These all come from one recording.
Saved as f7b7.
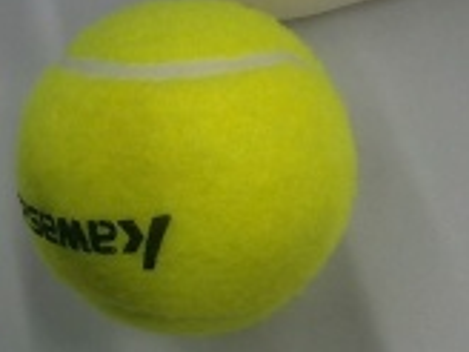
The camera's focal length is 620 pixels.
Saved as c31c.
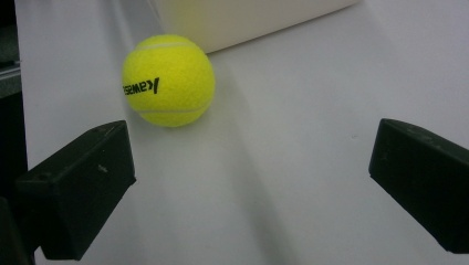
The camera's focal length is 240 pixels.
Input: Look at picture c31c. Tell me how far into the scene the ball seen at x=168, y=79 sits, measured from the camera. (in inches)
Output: About 6.0 in
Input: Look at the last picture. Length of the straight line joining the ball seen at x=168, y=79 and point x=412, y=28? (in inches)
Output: About 11.1 in
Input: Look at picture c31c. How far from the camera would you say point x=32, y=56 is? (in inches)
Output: About 9.3 in
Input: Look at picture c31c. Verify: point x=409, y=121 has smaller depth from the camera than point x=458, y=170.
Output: No
